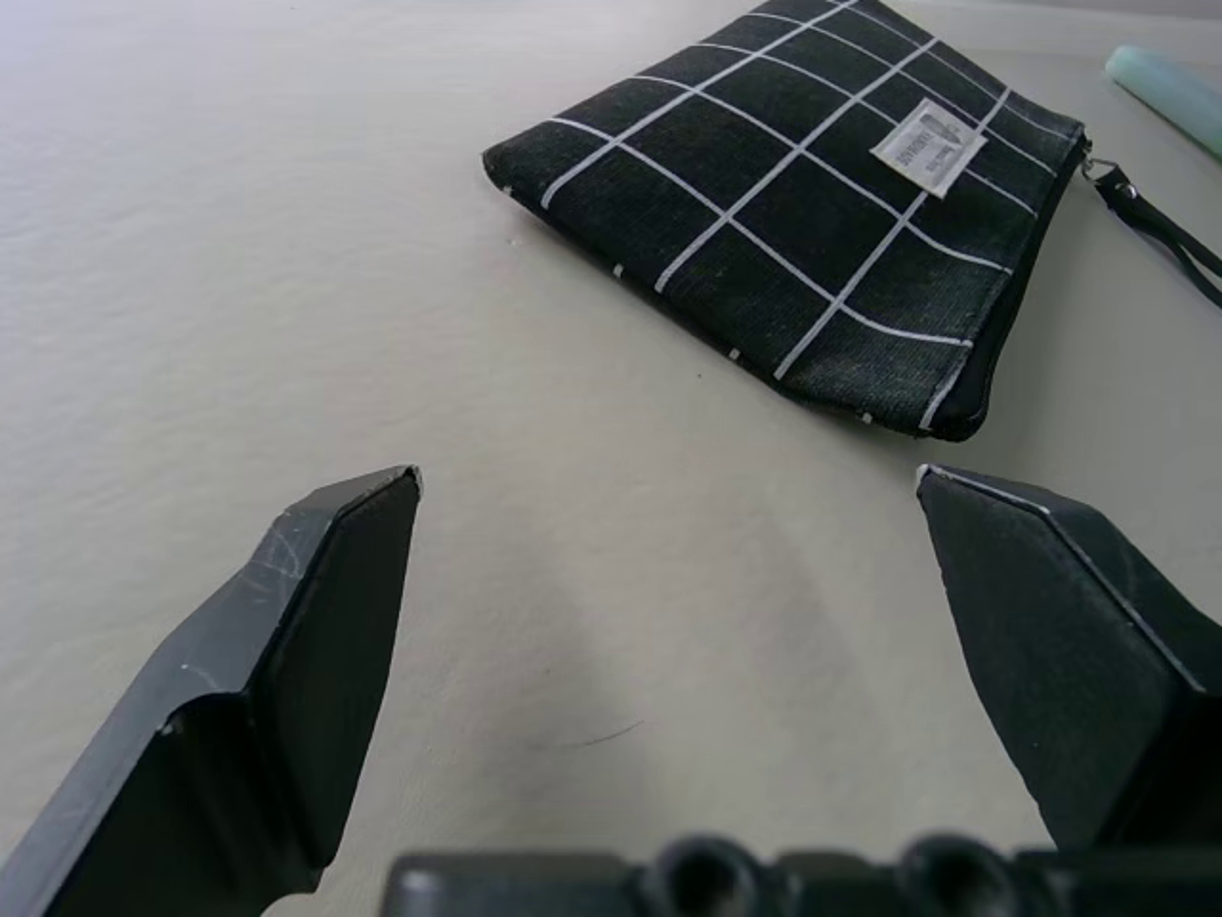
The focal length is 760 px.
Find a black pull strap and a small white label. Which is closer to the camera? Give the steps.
Black pull strap: at (1114, 186), depth ≈ 27.3 cm
Small white label: at (930, 144), depth ≈ 22.7 cm
Comparison: 22.7 < 27.3
Answer: small white label
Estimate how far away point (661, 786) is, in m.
0.119
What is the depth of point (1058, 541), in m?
0.073
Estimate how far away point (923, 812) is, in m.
0.125
